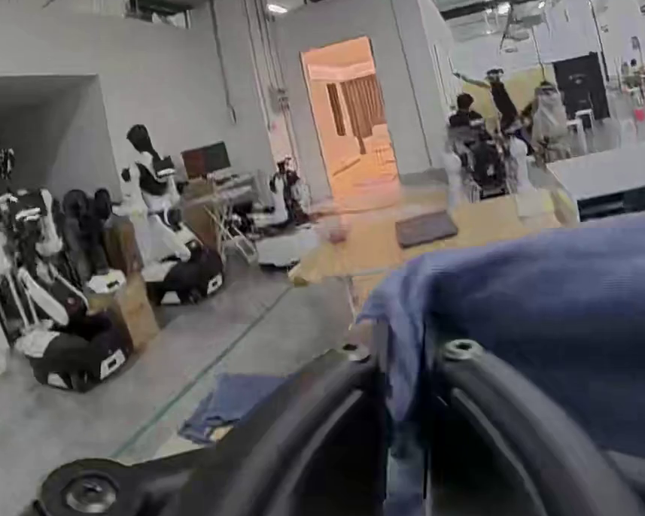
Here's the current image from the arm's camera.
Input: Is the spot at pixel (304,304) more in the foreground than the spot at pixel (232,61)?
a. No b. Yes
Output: b. Yes
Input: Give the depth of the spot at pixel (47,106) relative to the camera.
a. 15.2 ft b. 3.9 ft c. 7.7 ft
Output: a. 15.2 ft
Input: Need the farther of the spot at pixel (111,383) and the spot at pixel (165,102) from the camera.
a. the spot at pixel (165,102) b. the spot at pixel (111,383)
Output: a. the spot at pixel (165,102)
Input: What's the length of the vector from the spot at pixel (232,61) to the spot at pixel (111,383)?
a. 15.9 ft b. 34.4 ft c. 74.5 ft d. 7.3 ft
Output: a. 15.9 ft
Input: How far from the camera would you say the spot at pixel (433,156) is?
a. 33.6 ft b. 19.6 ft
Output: b. 19.6 ft
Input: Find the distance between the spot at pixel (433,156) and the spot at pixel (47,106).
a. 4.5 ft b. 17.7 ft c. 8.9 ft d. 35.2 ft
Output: b. 17.7 ft
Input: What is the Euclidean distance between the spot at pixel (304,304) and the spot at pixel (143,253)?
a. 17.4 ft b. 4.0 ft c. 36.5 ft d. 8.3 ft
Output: d. 8.3 ft
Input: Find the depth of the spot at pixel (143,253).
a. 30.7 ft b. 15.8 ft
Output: b. 15.8 ft
